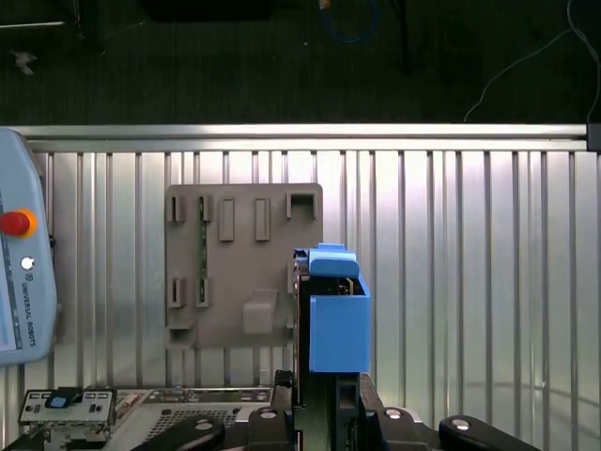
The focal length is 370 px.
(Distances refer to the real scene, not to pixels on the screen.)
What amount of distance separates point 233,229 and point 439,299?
29.4 centimetres

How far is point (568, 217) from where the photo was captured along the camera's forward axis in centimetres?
51.1

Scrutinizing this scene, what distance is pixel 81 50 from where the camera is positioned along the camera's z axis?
4.254ft

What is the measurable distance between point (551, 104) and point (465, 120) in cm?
32.7

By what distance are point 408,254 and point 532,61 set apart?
4.132ft

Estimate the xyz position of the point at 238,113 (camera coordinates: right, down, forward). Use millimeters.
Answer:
(-221, -411, 1304)

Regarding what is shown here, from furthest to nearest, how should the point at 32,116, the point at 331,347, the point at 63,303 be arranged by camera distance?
1. the point at 32,116
2. the point at 63,303
3. the point at 331,347

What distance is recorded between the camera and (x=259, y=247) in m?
0.493

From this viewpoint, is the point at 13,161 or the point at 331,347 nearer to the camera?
the point at 331,347

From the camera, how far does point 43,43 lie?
1295 mm

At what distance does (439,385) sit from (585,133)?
1.322ft

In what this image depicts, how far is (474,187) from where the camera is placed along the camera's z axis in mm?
508

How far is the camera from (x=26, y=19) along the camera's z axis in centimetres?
129.8

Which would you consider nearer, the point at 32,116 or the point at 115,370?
the point at 115,370

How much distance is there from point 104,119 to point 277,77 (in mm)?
627

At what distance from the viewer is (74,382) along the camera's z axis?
0.498 meters

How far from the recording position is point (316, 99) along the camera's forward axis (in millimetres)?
1310

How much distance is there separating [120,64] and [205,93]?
317 millimetres

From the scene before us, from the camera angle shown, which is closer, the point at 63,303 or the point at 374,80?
the point at 63,303

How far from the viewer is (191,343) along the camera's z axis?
0.469 m

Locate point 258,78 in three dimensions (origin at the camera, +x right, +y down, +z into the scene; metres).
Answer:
(-0.149, -0.535, 1.306)

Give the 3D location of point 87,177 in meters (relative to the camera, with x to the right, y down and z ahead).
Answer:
(-0.288, -0.072, 0.498)

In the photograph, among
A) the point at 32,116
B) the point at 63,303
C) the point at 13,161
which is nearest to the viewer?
the point at 13,161
